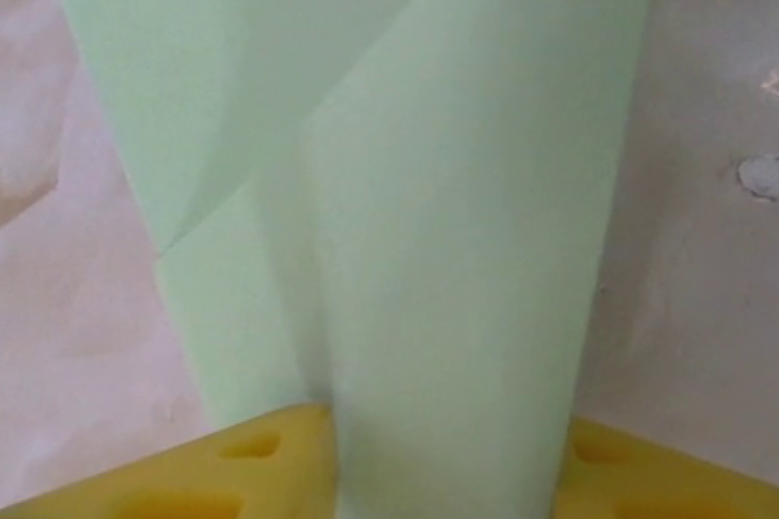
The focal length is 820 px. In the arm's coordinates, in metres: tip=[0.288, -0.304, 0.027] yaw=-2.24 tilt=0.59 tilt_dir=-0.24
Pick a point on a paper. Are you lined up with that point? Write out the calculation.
Paper: at (372, 21)
Spot straight below the gripper: (427, 450)
Error right in the image: about -0.010 m
Error up in the image: about 0.052 m
Image right, in the arm's axes = (cos(yaw), sin(yaw)) = (cos(-2.24), sin(-2.24)) = (-0.620, -0.784)
Image up, in the arm's axes = (-sin(yaw), cos(yaw)) = (0.784, -0.620)
Move = error right * image right + error up * image up = -0.010 * (-0.620, -0.784) + 0.052 * (0.784, -0.620) = (0.047, -0.024) m
Goal = tip + move = (0.288, -0.304) + (0.047, -0.024) = (0.335, -0.328) m
Length of the move = sqrt(0.047^2 + (-0.024)^2) = 0.053 m
Lined up (within 0.02 m)? 0.053 >= 0.02, so no
